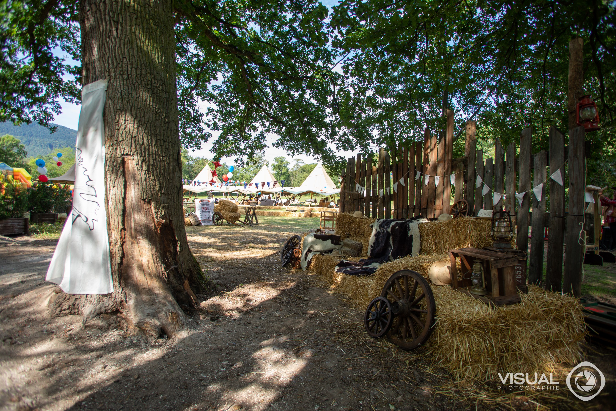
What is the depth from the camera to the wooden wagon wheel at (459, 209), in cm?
407.8
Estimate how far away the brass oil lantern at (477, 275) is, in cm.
255.7
